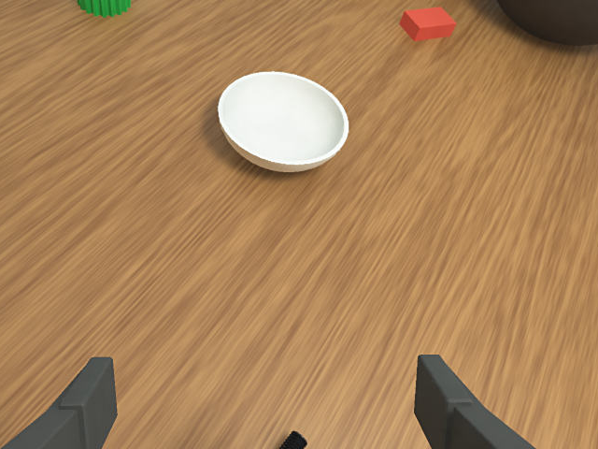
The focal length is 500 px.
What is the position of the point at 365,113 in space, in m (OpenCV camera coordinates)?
(0.055, -0.091, 0.413)

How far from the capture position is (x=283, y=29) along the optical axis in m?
0.460

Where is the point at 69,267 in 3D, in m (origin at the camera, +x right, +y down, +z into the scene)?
(-0.133, 0.025, 0.280)

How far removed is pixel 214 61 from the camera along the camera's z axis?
41.4 cm

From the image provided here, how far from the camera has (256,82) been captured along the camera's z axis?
37.4 cm

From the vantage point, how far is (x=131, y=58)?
1.295ft

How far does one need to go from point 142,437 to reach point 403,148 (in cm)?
27.8

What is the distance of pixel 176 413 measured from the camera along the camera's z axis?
0.248 m

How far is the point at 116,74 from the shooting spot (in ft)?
1.249

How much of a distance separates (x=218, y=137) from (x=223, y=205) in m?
0.063

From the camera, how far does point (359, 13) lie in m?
0.501

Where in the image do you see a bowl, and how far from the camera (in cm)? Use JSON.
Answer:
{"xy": [282, 121], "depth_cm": 38.2}

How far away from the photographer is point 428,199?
1.217 ft

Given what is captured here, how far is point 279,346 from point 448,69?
0.325 meters

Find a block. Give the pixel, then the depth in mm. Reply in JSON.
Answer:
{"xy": [427, 23], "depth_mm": 486}

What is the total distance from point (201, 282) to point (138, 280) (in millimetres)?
36
